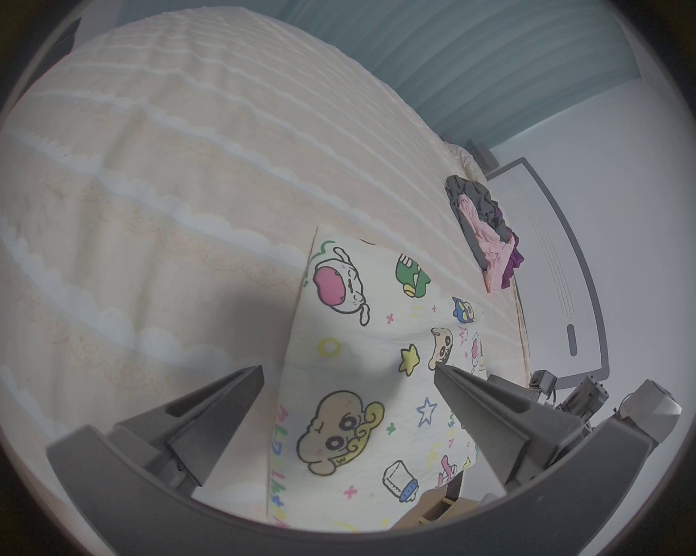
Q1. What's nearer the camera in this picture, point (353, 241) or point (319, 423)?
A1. point (319, 423)

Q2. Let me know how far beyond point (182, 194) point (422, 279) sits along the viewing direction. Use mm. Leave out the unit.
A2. 77

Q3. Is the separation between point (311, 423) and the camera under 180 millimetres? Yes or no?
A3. Yes

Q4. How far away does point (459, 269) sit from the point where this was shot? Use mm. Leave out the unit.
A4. 330

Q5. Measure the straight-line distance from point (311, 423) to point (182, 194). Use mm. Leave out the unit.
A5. 155

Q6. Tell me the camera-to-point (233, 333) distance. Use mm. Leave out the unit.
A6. 93

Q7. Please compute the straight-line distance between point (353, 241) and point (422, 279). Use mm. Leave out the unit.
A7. 78

